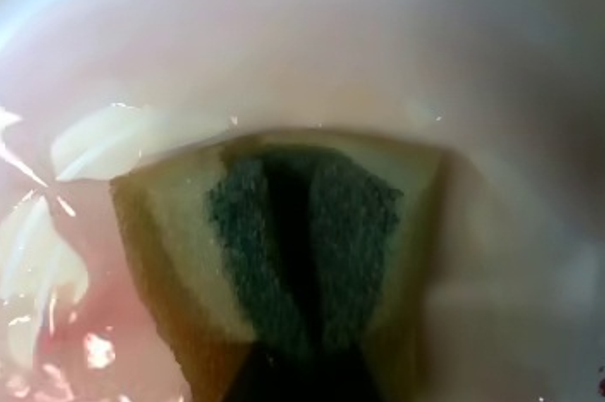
(1) up or down in the picture so the gripper points at the sponge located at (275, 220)
Solution: up
(2) what's the forward distance to the sponge from the fingertips along the gripper's pointing direction
[centimetres] Just the number.
Solution: 1.6
(3) How far left or right of the fingertips is the sponge (centimetres)?
Solution: left by 0.5
